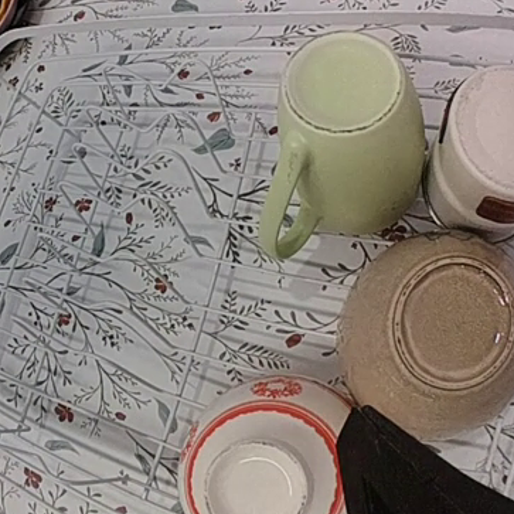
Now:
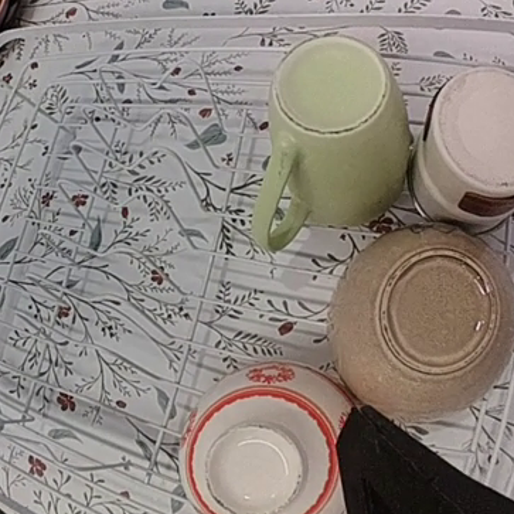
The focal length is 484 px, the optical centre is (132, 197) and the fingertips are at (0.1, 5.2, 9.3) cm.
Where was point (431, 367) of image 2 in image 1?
[446, 382]
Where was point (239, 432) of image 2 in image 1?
[241, 449]
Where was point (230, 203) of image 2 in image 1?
[237, 209]
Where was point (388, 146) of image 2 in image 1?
[402, 149]
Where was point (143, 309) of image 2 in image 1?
[146, 318]
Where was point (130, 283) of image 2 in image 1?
[133, 292]
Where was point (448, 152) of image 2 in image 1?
[465, 153]
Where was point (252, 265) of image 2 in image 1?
[259, 274]
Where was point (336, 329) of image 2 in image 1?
[346, 341]
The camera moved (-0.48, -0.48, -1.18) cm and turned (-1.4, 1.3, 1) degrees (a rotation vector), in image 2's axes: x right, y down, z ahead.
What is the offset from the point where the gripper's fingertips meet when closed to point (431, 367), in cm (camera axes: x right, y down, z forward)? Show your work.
Same point in image 1: (446, 382)
Lens distortion: too large to triangulate
Depth by eye: about 17.9 cm
Right of the camera: about 13.4 cm
Down from the camera: about 7.6 cm
Offset = (right, down, depth) - fingertips = (13.4, 7.6, 17.9) - (0.1, 5.2, 9.3) = (13.3, 2.4, 8.6) cm
Would the fingertips close on that exact spot? no
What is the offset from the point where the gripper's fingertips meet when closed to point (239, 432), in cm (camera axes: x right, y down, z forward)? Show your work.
Same point in image 1: (241, 449)
Lens distortion: too large to triangulate
Depth by eye: about 20.9 cm
Right of the camera: about 5.1 cm
Down from the camera: about 11.2 cm
Offset = (right, down, depth) - fingertips = (5.1, 11.2, 20.9) - (0.1, 5.2, 9.3) = (5.0, 6.0, 11.6) cm
Would the fingertips close on that exact spot? no
